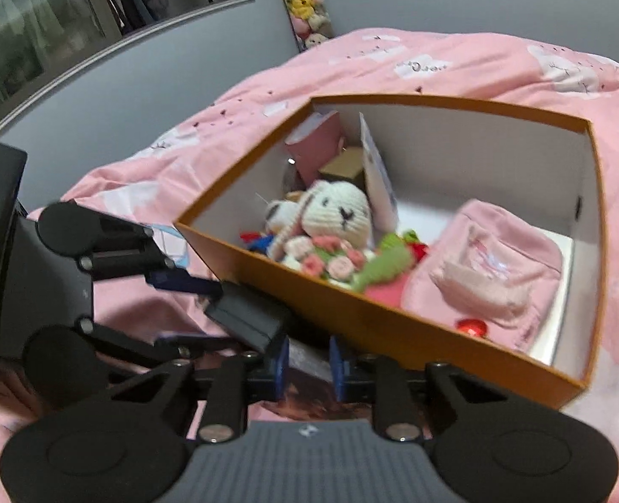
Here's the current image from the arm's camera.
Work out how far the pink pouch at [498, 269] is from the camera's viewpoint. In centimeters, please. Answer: Around 17.5 cm.
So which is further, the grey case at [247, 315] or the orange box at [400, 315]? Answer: The farther one is the grey case.
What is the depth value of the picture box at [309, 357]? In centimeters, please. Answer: 19.2 cm.
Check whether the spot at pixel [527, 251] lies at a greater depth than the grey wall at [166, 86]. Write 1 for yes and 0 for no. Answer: 0
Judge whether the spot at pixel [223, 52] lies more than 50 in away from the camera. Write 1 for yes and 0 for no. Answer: 1
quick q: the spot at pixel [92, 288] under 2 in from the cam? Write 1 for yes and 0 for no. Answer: 0
